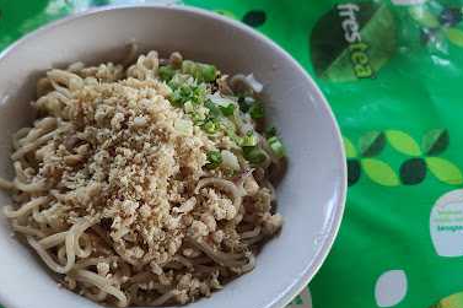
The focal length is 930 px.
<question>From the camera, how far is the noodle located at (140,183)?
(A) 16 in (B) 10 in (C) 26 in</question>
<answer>(A)</answer>
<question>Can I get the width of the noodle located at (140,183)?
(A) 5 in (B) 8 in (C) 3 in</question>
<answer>(A)</answer>
